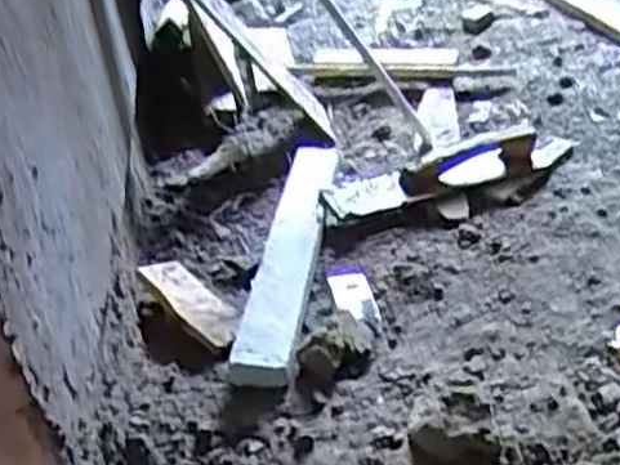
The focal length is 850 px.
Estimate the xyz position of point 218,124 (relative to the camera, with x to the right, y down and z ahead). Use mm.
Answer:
(-189, -224, 1769)

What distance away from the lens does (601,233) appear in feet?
4.118

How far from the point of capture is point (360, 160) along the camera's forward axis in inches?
62.13

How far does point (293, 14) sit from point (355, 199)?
973 mm

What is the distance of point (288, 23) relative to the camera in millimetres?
2199

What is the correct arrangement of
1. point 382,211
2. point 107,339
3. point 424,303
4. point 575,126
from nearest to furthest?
point 107,339, point 424,303, point 382,211, point 575,126

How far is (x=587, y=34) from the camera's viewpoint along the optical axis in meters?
1.909

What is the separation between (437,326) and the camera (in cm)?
113.7

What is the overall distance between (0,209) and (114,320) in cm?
43.3

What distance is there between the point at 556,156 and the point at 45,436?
1.140 meters

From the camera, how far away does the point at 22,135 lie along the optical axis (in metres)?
0.797

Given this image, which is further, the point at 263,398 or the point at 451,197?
the point at 451,197

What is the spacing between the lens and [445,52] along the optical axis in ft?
6.151

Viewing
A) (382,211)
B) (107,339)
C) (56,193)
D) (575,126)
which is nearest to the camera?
(56,193)

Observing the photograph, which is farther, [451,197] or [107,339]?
[451,197]

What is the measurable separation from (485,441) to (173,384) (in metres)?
0.410

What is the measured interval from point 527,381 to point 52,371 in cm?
56.1

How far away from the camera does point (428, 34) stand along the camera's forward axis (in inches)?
78.09

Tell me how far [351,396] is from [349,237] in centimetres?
36.2

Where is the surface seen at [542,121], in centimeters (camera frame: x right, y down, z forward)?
(44.6, -21.3, 159.8)

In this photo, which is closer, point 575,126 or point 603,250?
point 603,250

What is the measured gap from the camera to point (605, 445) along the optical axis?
3.038ft

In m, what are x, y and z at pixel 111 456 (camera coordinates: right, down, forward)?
(-0.220, 0.250, 0.960)
